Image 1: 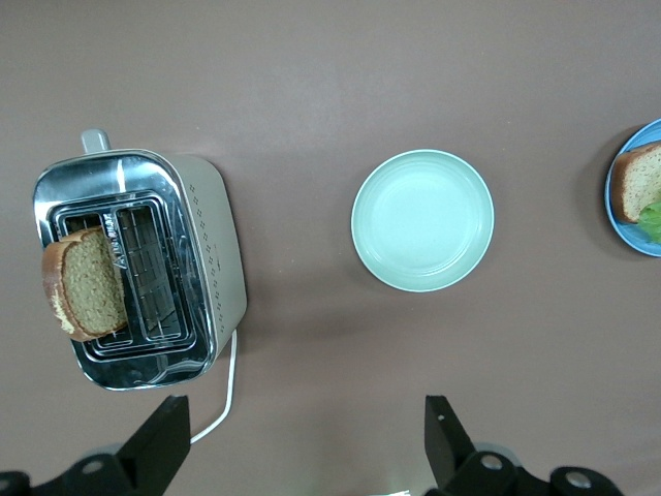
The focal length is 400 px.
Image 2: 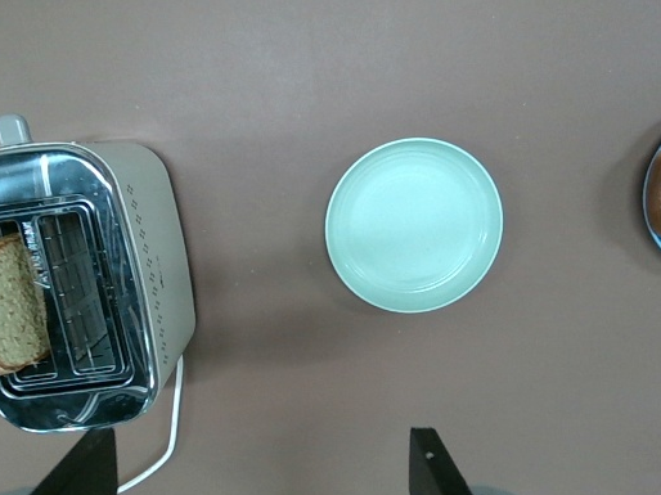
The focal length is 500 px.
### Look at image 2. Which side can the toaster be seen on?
left

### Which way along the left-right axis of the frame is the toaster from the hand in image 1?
left

